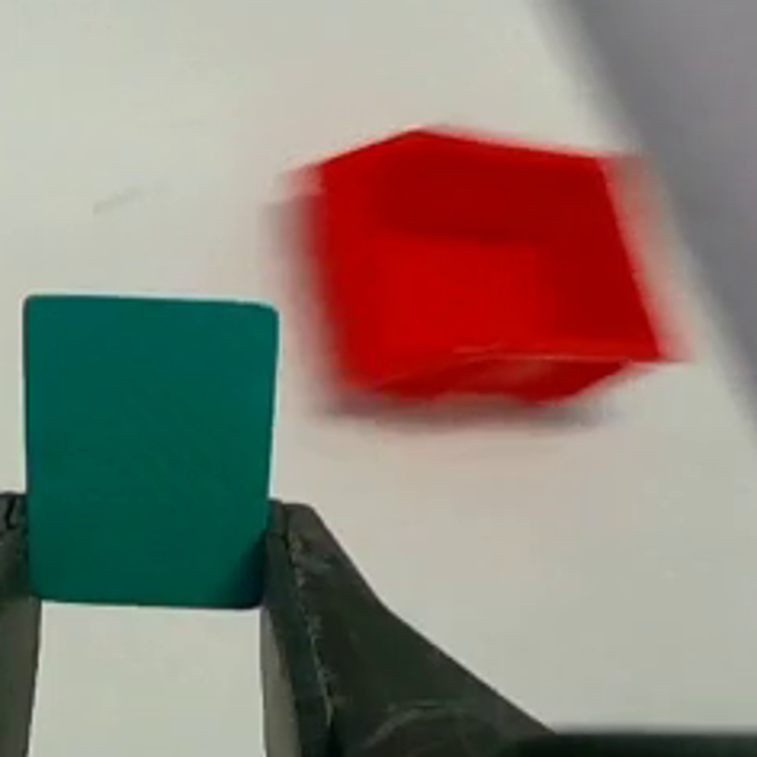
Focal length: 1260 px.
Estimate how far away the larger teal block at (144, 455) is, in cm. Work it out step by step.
Physical size ≈ 3.2 cm
Opposite edges: (138, 601), (152, 300)
Size in the image = √((152 - 138)² + (601 - 300)²) = 301 px
Distance = focal length × physical size / size in the image = 1260 × 3.2 / 301 = 13.4 cm
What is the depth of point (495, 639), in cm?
59.9
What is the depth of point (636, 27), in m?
0.869
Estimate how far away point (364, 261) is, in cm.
59.6
